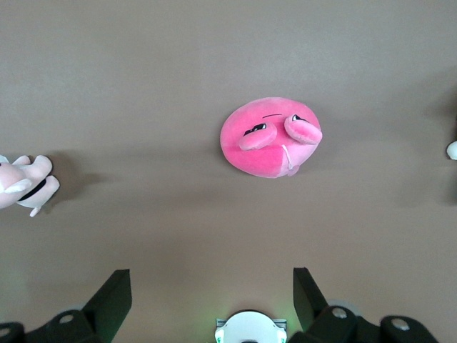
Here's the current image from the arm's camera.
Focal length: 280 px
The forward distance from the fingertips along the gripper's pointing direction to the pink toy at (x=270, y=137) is 261mm.
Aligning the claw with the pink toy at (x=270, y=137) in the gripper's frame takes 73mm right and 83mm up.
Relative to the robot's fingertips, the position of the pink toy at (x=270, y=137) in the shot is higher.
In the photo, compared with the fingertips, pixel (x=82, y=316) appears lower.
